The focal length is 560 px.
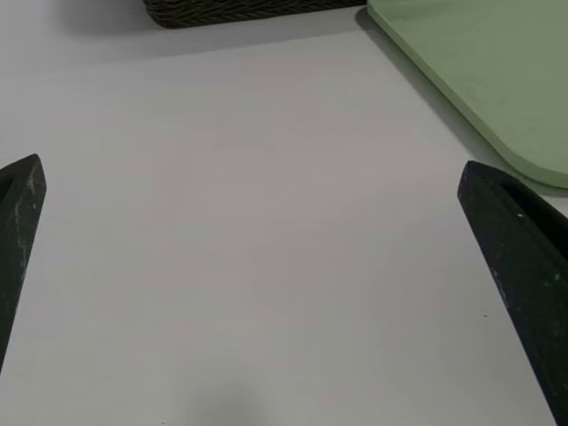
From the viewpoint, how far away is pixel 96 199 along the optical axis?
30.0 centimetres

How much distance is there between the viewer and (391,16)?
0.471 metres

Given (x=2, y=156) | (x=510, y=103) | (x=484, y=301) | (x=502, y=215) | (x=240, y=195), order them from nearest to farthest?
1. (x=502, y=215)
2. (x=484, y=301)
3. (x=240, y=195)
4. (x=2, y=156)
5. (x=510, y=103)

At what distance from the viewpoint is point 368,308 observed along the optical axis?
0.818ft

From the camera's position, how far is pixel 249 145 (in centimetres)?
33.9

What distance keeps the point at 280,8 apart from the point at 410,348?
0.337 metres

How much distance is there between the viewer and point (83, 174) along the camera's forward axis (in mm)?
318

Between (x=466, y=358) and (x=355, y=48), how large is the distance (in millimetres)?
274

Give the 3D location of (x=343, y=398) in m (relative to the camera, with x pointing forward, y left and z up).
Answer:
(0.217, -0.021, -0.069)

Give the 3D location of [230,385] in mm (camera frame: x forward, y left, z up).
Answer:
(220, 21, -67)

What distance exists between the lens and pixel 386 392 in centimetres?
22.0

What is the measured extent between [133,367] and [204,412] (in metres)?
0.036

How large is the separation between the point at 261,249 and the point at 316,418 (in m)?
0.088

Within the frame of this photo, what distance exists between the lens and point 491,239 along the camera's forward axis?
116mm

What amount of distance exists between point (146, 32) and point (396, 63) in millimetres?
207

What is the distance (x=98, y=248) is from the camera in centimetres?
27.3

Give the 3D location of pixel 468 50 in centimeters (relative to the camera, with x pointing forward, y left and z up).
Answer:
(42.3, -13.2, 11.9)

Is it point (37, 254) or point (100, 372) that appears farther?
point (37, 254)

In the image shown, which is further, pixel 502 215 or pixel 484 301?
pixel 484 301

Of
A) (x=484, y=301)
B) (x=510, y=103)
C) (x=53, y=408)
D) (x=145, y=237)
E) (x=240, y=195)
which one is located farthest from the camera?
(x=510, y=103)

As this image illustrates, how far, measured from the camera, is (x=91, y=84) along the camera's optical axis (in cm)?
39.7

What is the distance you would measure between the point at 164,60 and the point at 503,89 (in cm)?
24.0

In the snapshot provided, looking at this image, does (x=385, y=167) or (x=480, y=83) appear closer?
(x=385, y=167)
